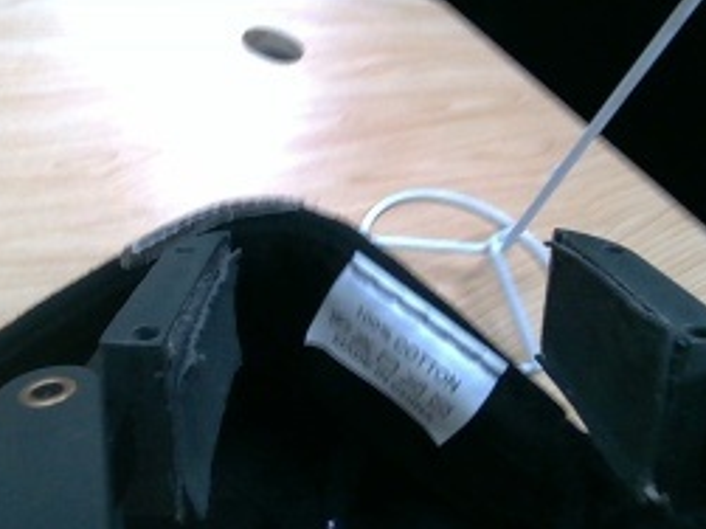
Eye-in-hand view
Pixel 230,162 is 0 cm above the table.
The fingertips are 16 cm off the table.
